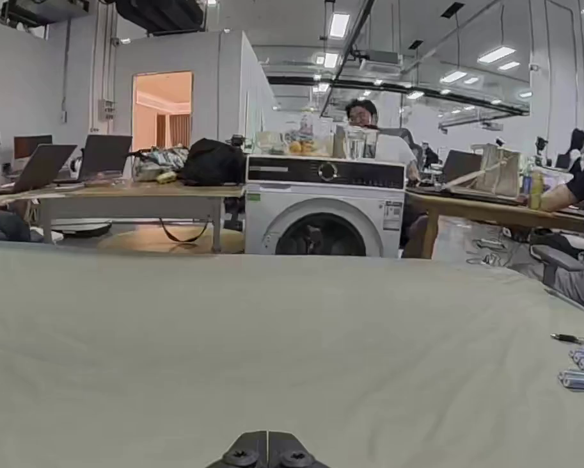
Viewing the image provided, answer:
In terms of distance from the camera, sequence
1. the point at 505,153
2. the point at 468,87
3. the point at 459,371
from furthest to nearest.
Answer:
1. the point at 468,87
2. the point at 505,153
3. the point at 459,371

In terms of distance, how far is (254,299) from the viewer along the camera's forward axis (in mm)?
678

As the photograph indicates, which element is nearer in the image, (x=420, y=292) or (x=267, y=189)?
(x=420, y=292)

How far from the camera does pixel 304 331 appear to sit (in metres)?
0.552

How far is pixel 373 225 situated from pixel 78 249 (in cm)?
101.2

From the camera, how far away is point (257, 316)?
1.966ft

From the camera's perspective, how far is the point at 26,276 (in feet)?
2.293

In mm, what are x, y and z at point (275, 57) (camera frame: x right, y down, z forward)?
(-338, -4211, 8097)

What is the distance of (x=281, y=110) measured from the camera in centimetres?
824.5

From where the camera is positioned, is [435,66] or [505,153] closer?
[505,153]

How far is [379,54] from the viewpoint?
792.1 centimetres

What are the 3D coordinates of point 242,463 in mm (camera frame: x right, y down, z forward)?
(-12, 60, 82)

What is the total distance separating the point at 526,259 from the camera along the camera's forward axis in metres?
3.665

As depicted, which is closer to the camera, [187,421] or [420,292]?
[187,421]

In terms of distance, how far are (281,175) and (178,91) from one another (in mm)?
5728

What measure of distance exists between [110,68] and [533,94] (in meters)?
7.372

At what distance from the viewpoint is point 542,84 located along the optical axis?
504.3cm

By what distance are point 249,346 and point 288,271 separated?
398 millimetres

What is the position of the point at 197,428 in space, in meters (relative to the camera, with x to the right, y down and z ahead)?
(-0.093, 0.192, 0.317)

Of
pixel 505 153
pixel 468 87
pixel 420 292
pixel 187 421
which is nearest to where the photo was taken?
pixel 187 421

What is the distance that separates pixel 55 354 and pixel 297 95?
27.984 feet

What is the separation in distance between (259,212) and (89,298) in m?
0.766

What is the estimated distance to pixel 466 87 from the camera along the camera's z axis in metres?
7.768
